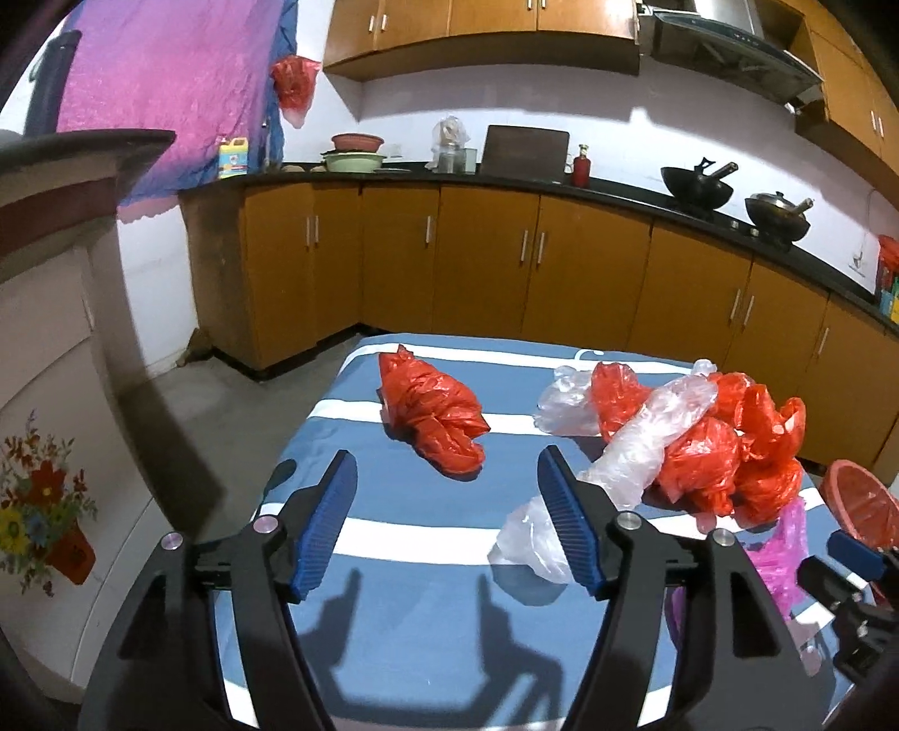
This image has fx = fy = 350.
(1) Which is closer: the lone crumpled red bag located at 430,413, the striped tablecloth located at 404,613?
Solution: striped tablecloth
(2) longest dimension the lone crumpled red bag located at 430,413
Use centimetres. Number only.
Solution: 10.6
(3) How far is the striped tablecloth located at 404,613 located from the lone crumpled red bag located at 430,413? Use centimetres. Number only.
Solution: 14.6
